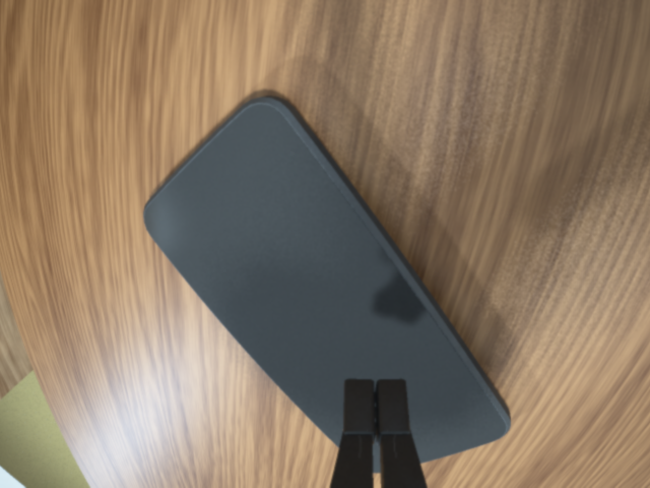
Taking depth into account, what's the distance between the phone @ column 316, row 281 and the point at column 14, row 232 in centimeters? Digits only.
18.3
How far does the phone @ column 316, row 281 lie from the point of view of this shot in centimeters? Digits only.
13.3
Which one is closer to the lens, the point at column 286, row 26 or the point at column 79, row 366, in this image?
point at column 286, row 26
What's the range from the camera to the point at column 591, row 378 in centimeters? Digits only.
12.8
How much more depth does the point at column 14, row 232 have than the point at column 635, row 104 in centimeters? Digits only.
10.0
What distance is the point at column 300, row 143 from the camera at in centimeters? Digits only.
11.6
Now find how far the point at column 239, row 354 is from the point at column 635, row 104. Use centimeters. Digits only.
17.2
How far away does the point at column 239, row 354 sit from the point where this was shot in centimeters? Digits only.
17.0
